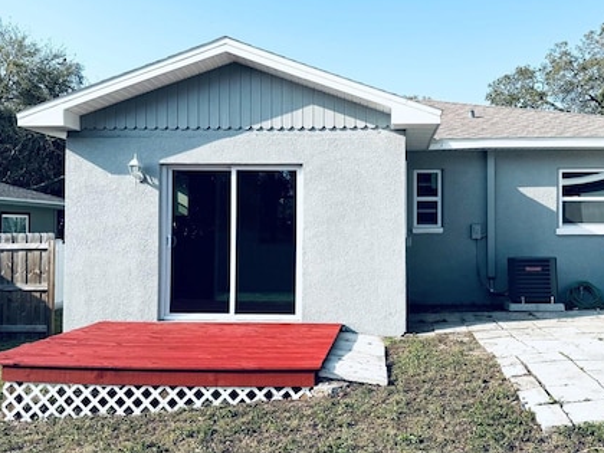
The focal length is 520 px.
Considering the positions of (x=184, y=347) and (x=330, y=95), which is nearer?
(x=184, y=347)

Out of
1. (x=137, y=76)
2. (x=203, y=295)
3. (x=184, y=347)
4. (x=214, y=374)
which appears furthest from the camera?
(x=203, y=295)

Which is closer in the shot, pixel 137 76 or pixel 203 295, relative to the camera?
pixel 137 76

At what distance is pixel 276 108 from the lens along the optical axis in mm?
6191

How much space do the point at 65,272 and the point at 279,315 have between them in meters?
2.63

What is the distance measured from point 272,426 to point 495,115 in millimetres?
8758

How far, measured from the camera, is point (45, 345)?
5.11 metres

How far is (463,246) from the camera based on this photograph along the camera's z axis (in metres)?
8.31

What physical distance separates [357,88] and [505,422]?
3.78 meters

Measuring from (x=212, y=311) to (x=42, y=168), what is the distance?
1961 centimetres

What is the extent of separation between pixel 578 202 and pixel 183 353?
6.67m

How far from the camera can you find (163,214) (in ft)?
21.1

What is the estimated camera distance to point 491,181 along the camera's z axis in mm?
8118

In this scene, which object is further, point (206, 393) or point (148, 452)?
point (206, 393)

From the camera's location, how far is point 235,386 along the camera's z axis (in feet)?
13.8

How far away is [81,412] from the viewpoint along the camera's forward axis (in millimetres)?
4330

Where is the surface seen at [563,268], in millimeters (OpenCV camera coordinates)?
(4232, 675, 8038)

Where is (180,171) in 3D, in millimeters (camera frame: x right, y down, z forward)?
(-1493, -685, 6581)

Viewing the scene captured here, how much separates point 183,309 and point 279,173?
2119 millimetres

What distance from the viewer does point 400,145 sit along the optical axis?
5.99 m

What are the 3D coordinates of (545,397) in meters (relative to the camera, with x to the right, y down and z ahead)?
(1.83, 1.28, 3.74)

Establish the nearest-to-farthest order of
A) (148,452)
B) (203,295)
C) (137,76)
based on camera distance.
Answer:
(148,452) → (137,76) → (203,295)

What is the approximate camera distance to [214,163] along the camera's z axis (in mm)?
6309
